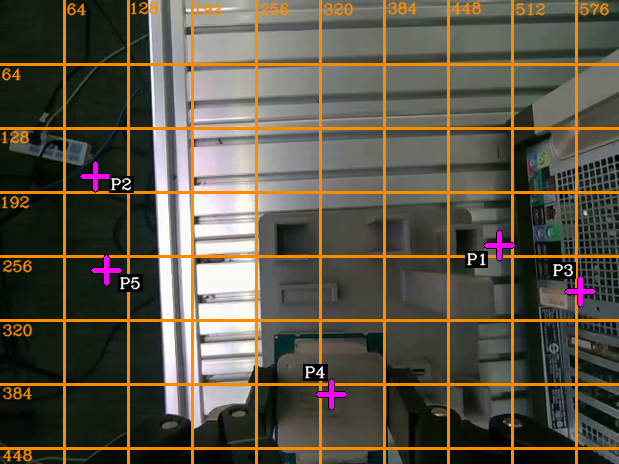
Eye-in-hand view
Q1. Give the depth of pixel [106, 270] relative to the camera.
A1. Its depth is about 46.9 inches.

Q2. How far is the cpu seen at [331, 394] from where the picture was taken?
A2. Around 5.5 inches.

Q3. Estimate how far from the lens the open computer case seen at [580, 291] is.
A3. About 12.7 inches from the camera.

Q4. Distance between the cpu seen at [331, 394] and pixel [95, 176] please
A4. That's roughly 50.5 inches.

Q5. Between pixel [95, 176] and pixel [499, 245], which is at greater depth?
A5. That would be pixel [95, 176].

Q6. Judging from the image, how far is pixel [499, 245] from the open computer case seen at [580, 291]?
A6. approx 3.6 inches

